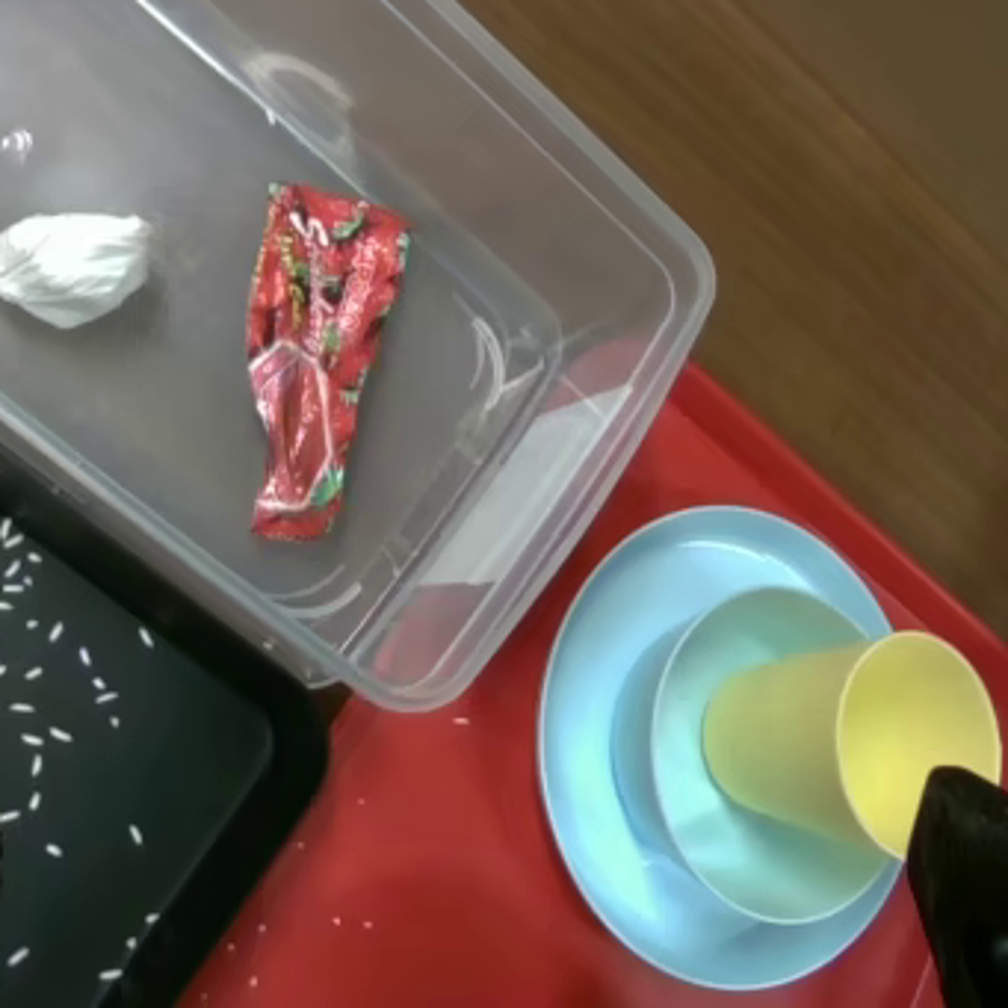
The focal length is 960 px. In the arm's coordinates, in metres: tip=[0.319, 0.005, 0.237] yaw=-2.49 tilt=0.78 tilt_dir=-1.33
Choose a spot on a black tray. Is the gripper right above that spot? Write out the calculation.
Black tray: at (199, 772)
Going straight down, the gripper lands at: (171, 743)
Error right in the picture ≈ 0.010 m
Error up in the picture ≈ -0.009 m
Picture right, in the arm's axes = (cos(yaw), sin(yaw)) = (cos(-2.49), sin(-2.49)) = (-0.795, -0.606)
Picture up, in the arm's axes = (-sin(yaw), cos(yaw)) = (0.606, -0.795)
Move = error right × picture right + error up × picture up = 0.010 × (-0.795, -0.606) + (-0.009) × (0.606, -0.795) = (-0.013, 0.001) m
Target = tip + move = (0.319, 0.005) + (-0.013, 0.001) = (0.306, 0.006) m
Length of the move = √((-0.013)² + 0.001²) = 0.013 m
Lined up (within 0.02 m)? 0.013 < 0.02, so yes
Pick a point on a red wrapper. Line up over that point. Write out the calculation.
Red wrapper: at (329, 264)
Going straight down, the gripper lands at: (171, 743)
Error right in the picture ≈ 0.043 m
Error up in the picture ≈ 0.175 m
Picture right, in the arm's axes = (cos(yaw), sin(yaw)) = (cos(-2.49), sin(-2.49)) = (-0.795, -0.606)
Picture up, in the arm's axes = (-sin(yaw), cos(yaw)) = (0.606, -0.795)
Move = error right × picture right + error up × picture up = 0.043 × (-0.795, -0.606) + 0.175 × (0.606, -0.795) = (0.072, -0.165) m
Target = tip + move = (0.319, 0.005) + (0.072, -0.165) = (0.391, -0.160) m
Length of the move = √(0.072² + (-0.165)²) = 0.180 m
Lined up already (within 0.02 m)? 0.180 ≥ 0.02, so no
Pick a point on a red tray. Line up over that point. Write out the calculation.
Red tray: at (415, 906)
Going straight down, the gripper lands at: (171, 743)
Error right in the picture ≈ 0.087 m
Error up in the picture ≈ -0.055 m
Picture right, in the arm's axes = (cos(yaw), sin(yaw)) = (cos(-2.49), sin(-2.49)) = (-0.795, -0.606)
Picture up, in the arm's axes = (-sin(yaw), cos(yaw)) = (0.606, -0.795)
Move = error right × picture right + error up × picture up = 0.087 × (-0.795, -0.606) + (-0.055) × (0.606, -0.795) = (-0.102, -0.009) m
Target = tip + move = (0.319, 0.005) + (-0.102, -0.009) = (0.217, -0.004) m
Length of the move = √((-0.102)² + (-0.009)²) = 0.102 m
Lined up already (within 0.02 m)? 0.102 ≥ 0.02, so no
